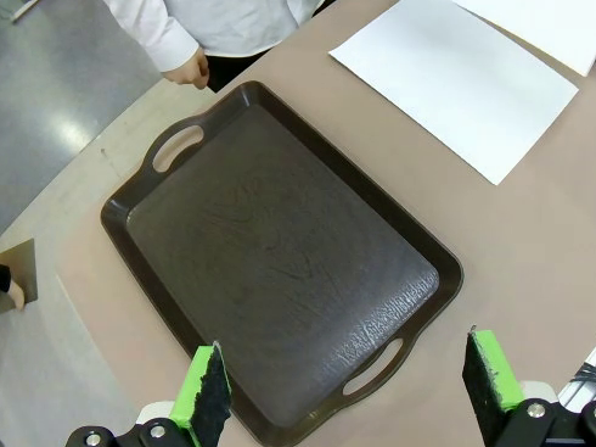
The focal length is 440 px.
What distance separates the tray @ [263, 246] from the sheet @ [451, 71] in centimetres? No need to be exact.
About 35cm
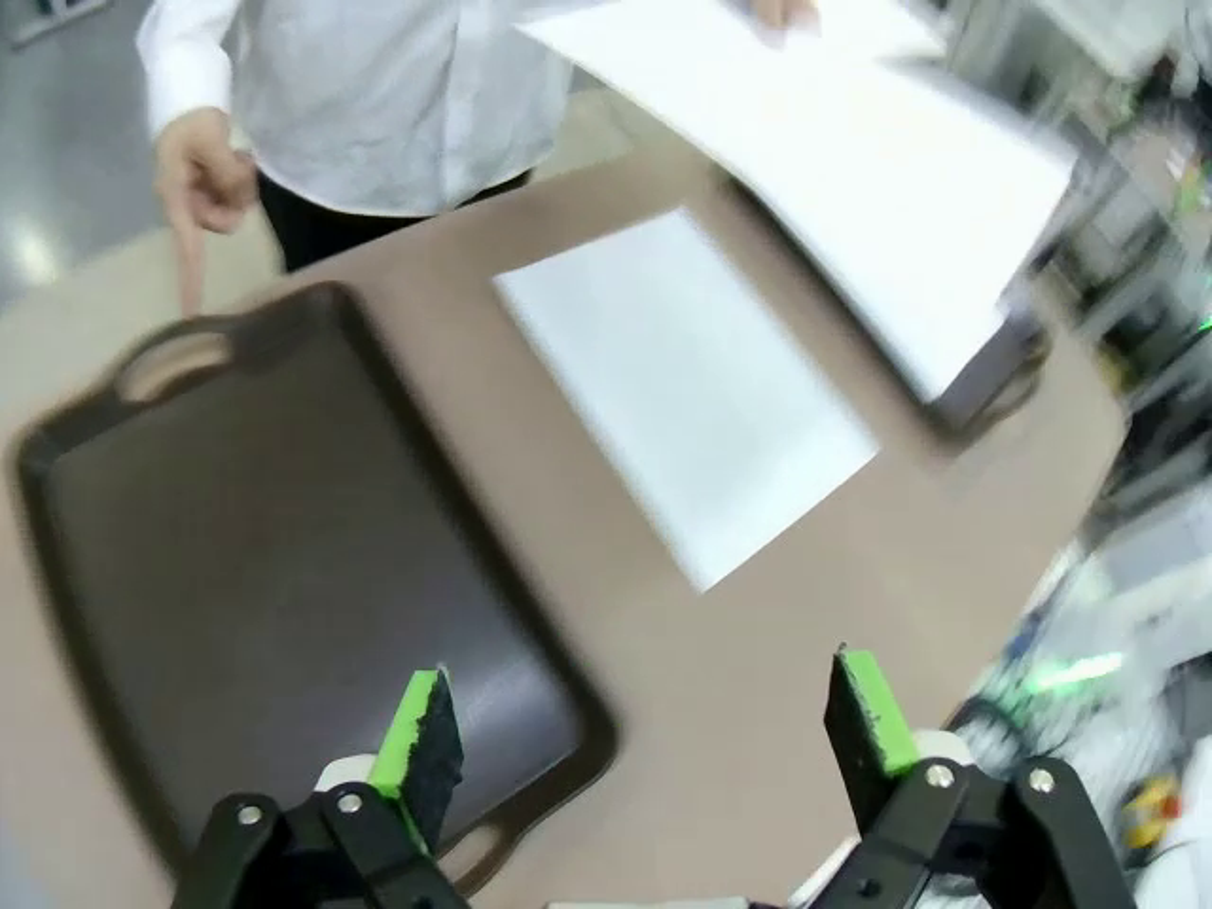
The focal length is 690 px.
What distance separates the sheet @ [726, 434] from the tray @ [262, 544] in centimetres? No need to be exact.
About 36cm
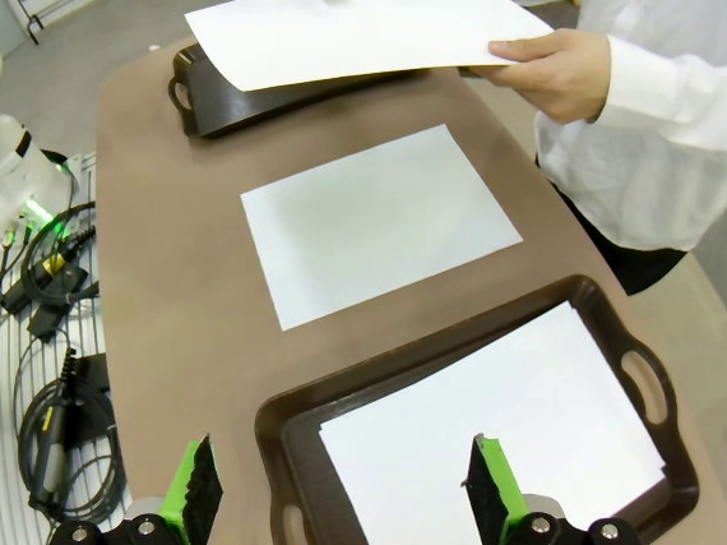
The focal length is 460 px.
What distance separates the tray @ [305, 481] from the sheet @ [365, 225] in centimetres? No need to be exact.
About 30cm
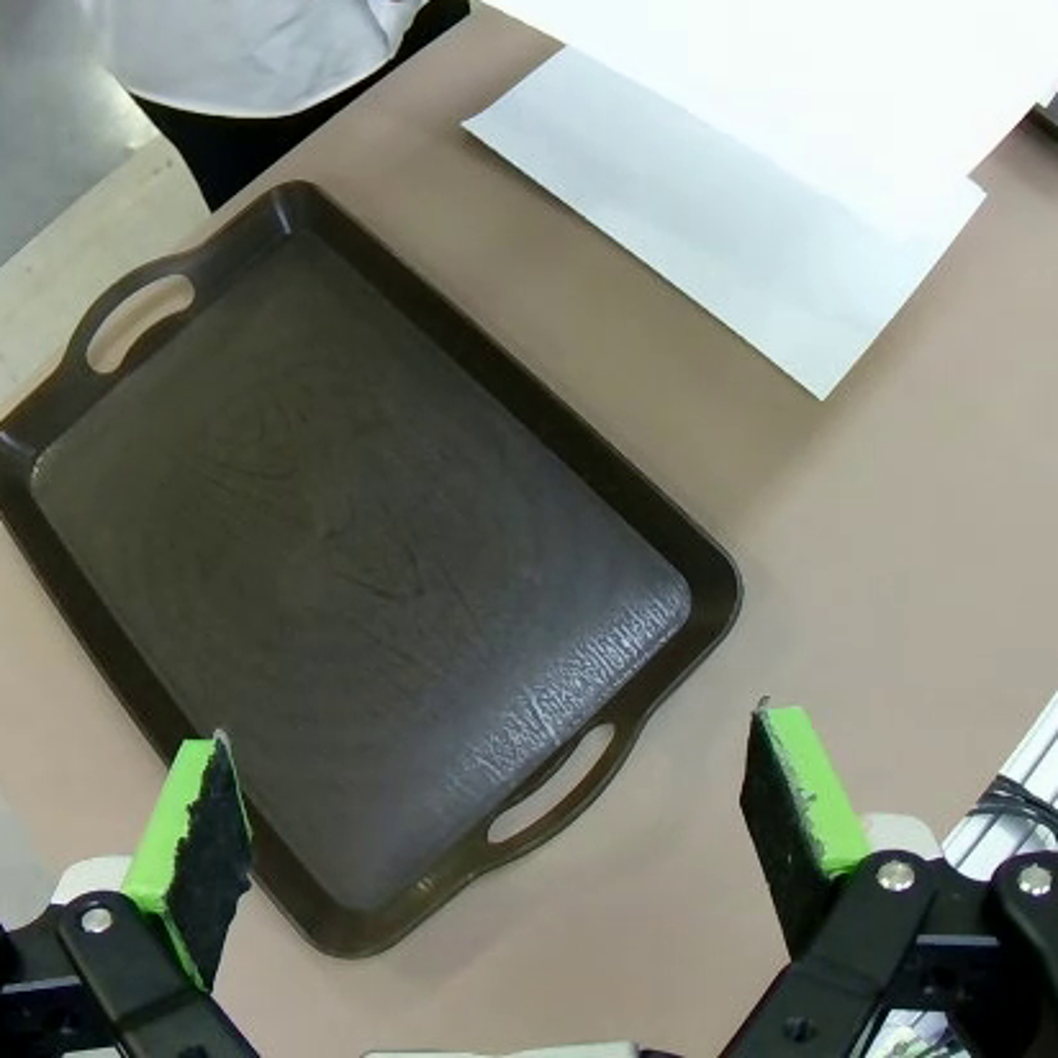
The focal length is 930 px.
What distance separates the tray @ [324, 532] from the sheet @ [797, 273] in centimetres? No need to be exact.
About 33cm
